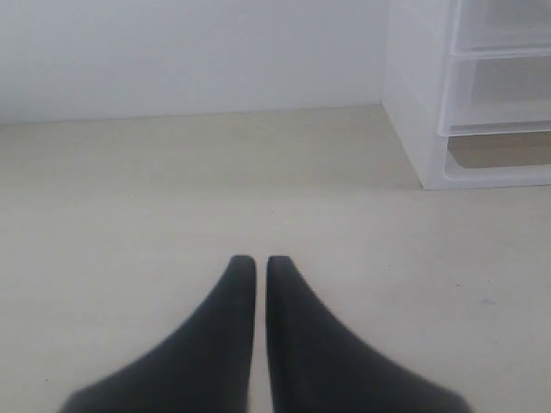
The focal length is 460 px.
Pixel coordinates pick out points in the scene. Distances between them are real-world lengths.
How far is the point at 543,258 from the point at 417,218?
0.10 meters

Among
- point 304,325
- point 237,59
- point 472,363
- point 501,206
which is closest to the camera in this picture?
point 304,325

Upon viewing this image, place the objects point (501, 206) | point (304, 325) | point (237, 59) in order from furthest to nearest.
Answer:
point (237, 59) → point (501, 206) → point (304, 325)

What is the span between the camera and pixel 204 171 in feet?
1.61

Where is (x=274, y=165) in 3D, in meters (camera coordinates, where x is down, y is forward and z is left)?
(-0.043, 0.489, 0.002)

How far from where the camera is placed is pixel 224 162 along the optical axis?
1.647ft

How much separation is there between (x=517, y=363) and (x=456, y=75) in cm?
22.1

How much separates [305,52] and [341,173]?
0.611ft

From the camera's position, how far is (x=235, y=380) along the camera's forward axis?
0.197 feet

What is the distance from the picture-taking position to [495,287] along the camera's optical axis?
1.083 ft

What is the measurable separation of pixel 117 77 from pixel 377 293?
435 mm

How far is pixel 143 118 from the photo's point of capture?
0.62 meters

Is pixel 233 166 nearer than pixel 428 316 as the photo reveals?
No

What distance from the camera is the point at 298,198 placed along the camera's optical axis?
43.4cm

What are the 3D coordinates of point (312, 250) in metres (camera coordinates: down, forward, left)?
(0.036, 0.373, -0.030)

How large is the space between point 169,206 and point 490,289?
0.919 feet

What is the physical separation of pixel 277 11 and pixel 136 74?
195 mm

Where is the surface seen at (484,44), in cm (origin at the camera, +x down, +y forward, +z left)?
(-13.2, 37.3, -16.9)

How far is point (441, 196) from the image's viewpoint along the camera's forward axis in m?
0.42

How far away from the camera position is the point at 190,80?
0.58 metres

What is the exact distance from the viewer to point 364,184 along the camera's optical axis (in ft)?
1.47

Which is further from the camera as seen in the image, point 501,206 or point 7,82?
point 7,82
